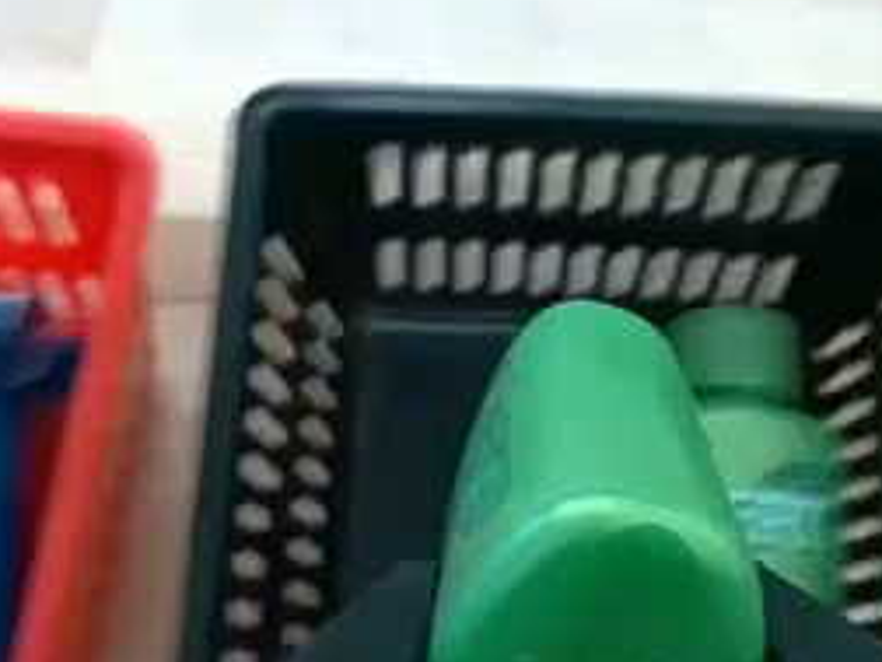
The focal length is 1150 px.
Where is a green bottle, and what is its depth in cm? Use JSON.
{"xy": [596, 639], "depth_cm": 8.1}
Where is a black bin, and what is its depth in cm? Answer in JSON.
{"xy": [449, 208], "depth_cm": 19.3}
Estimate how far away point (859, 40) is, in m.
0.239
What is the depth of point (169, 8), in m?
0.240
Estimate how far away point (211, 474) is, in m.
0.158
